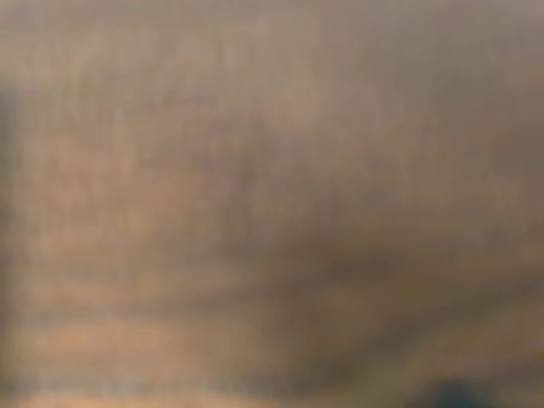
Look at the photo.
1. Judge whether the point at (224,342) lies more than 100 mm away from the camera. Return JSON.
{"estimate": true}
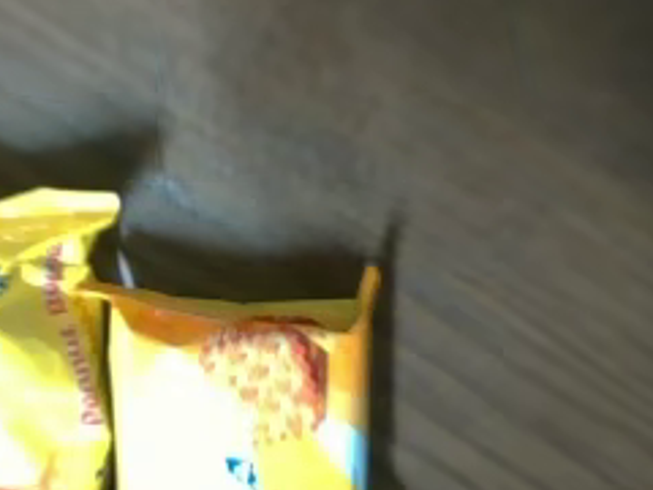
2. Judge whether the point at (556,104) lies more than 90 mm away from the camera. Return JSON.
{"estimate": true}
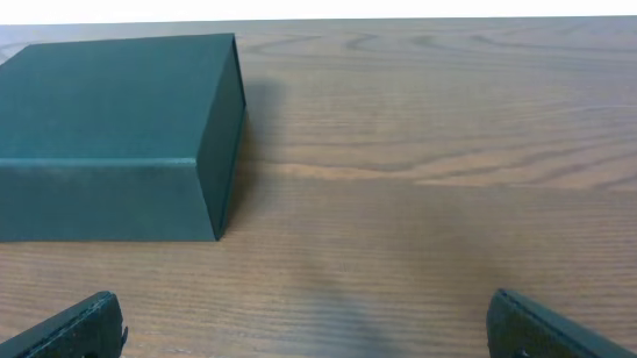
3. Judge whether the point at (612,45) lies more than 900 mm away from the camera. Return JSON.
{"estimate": false}
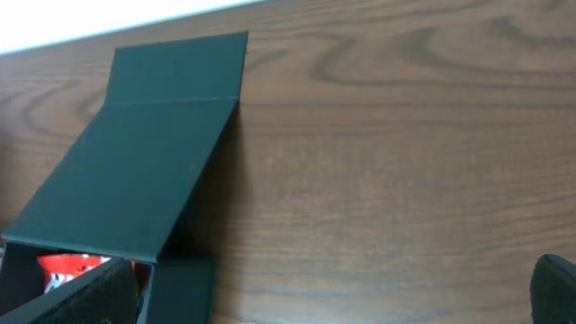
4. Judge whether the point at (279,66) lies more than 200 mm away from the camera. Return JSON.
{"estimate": true}
